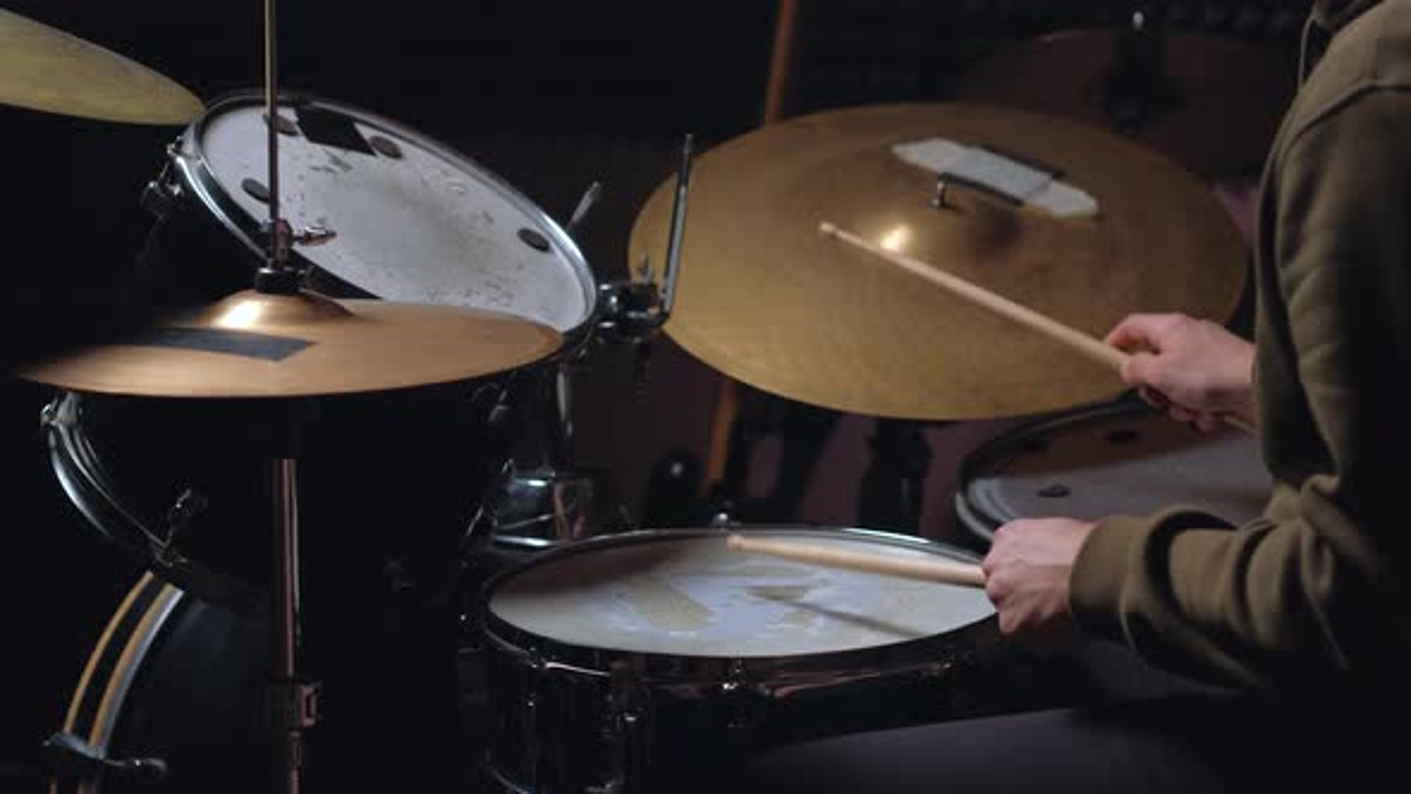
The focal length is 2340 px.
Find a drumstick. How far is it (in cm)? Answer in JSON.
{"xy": [1005, 307], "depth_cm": 185.5}
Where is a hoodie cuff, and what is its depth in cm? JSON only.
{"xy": [1103, 575], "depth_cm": 134.4}
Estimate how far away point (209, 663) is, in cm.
169.3
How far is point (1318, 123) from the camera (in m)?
1.224
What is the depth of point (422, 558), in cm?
166.2
